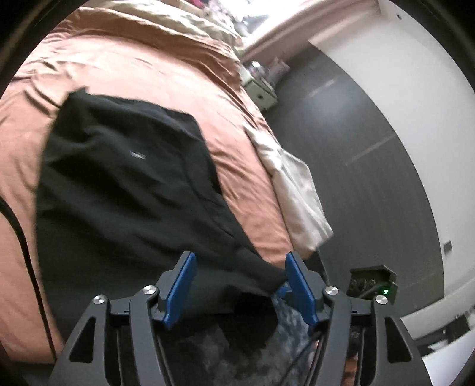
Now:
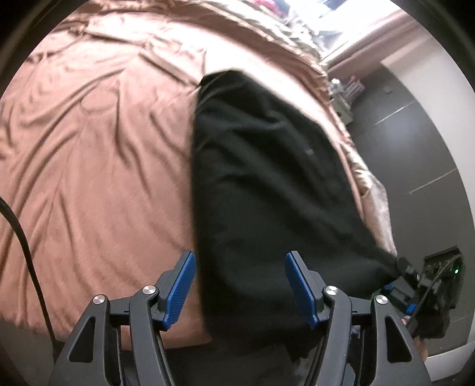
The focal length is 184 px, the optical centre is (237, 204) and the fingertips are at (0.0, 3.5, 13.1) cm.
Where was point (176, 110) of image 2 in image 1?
[33, 148]
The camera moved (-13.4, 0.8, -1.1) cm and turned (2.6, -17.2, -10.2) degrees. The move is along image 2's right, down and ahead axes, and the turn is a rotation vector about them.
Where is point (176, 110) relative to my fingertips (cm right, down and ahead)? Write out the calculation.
Match in image 1: (33, 148)
Lens distortion: too large to triangulate
Estimated depth ≈ 21.0 cm
Right of the camera ≈ -8.2 cm
Down from the camera ≈ -12.5 cm
Offset = (right, down, depth) − fingertips = (-8.2, -12.5, 21.0) − (0.0, 3.5, 13.1) = (-8.2, -16.0, 7.9) cm
Would the fingertips close on that exact spot? no
